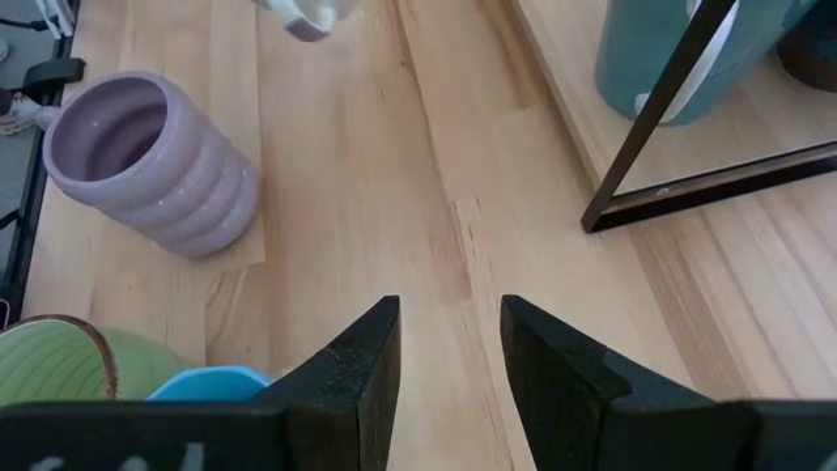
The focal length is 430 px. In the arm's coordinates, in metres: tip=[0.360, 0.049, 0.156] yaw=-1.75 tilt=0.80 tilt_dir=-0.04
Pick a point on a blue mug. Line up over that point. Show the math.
Blue mug: at (646, 24)
Spot straight below the gripper: (473, 383)
Offset right in the picture ≈ 0.098 m
Offset up in the picture ≈ 0.159 m
Picture right, in the arm's axes = (cos(yaw), sin(yaw)) = (cos(-1.75), sin(-1.75)) = (-0.178, -0.984)
Picture up, in the arm's axes = (-sin(yaw), cos(yaw)) = (0.984, -0.178)
Move = offset right × picture right + offset up × picture up = 0.098 × (-0.178, -0.984) + 0.159 × (0.984, -0.178) = (0.139, -0.125) m
Target = tip + move = (0.360, 0.049) + (0.139, -0.125) = (0.499, -0.076) m
Distance to move = √(0.139² + (-0.125)²) = 0.187 m
Lined up already (within 0.02 m)? 0.187 ≥ 0.02, so no
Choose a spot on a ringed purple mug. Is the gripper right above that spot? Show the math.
Ringed purple mug: at (173, 198)
Spot straight below the gripper: (473, 383)
Offset right in the picture ≈ -0.168 m
Offset up in the picture ≈ 0.097 m
Picture right, in the arm's axes = (cos(yaw), sin(yaw)) = (cos(-1.75), sin(-1.75)) = (-0.178, -0.984)
Picture up, in the arm's axes = (-sin(yaw), cos(yaw)) = (0.984, -0.178)
Move = offset right × picture right + offset up × picture up = -0.168 × (-0.178, -0.984) + 0.097 × (0.984, -0.178) = (0.125, 0.148) m
Target = tip + move = (0.360, 0.049) + (0.125, 0.148) = (0.485, 0.197) m
Distance to move = √(0.125² + 0.148²) = 0.194 m
Lined up (within 0.02 m)? 0.194 ≥ 0.02, so no
